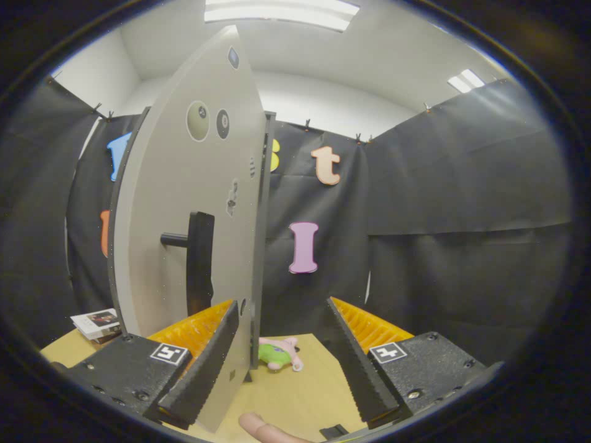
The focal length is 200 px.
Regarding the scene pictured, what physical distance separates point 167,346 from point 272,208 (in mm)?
964

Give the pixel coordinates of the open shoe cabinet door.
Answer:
[183, 203]

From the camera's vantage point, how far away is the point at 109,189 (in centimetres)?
64.2

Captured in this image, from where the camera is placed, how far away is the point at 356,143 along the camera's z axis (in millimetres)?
1166

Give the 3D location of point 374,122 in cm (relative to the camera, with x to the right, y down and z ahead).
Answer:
(68.4, -94.3, 135.7)

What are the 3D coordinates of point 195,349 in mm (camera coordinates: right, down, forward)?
(-55, 86, 80)

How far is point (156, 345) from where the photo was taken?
2.38 inches

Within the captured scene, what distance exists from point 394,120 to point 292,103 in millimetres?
994

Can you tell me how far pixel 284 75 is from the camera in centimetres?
123.7

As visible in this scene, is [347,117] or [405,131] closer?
[405,131]

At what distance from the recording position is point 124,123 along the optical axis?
2.251 feet

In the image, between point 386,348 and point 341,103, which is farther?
point 341,103

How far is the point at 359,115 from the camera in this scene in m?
1.327

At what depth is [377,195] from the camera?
1.061 m

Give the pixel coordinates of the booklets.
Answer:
[96,323]

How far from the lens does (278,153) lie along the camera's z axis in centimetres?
104.8

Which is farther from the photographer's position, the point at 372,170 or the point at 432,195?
the point at 372,170

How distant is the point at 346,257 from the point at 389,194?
468 mm

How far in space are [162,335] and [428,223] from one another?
974 mm
